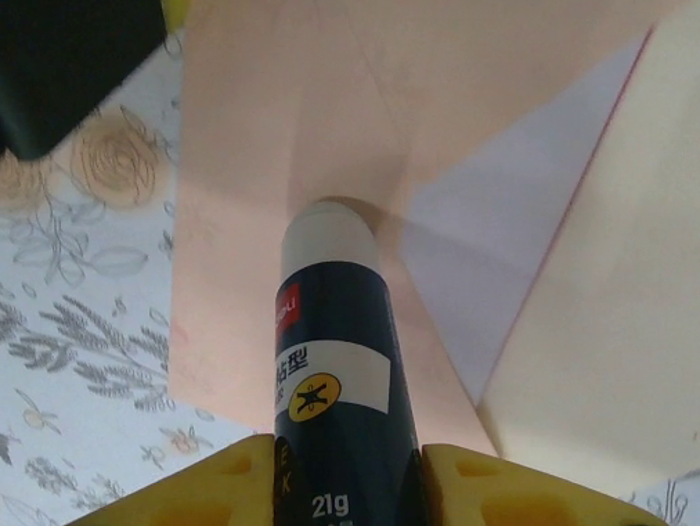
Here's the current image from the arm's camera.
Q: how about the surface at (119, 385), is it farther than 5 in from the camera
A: Yes
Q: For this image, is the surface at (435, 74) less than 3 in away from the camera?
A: No
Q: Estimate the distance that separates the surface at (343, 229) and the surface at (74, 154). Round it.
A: 3 in
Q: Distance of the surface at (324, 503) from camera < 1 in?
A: No
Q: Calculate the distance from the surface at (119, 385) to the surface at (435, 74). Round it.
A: That's roughly 6 in.
